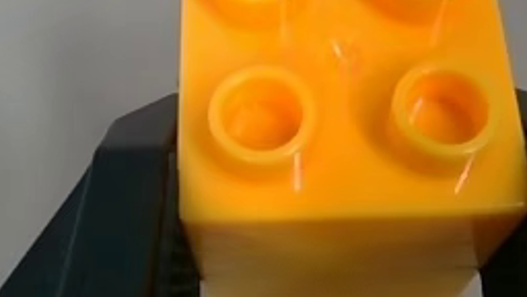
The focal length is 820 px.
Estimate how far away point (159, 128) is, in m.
0.082
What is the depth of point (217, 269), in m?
0.086
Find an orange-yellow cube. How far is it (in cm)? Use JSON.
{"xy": [350, 141], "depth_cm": 7.5}
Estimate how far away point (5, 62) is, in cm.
13.2
